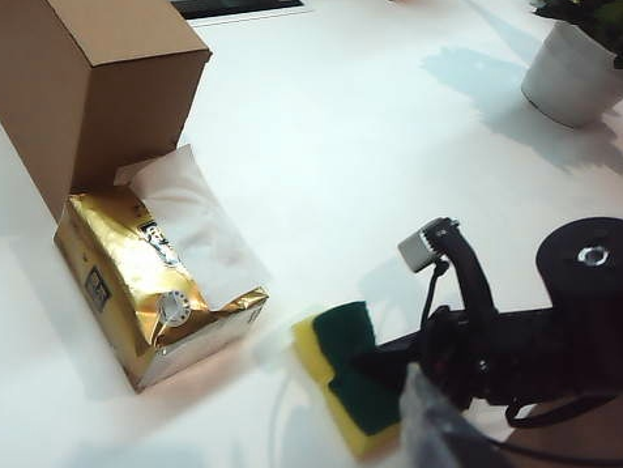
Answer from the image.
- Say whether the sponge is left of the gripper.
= No
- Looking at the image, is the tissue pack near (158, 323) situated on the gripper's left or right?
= left
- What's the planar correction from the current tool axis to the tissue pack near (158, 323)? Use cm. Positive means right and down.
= [-3.8, 20.0]
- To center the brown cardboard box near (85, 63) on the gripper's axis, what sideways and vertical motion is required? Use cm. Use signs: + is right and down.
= [-8.1, 4.7]
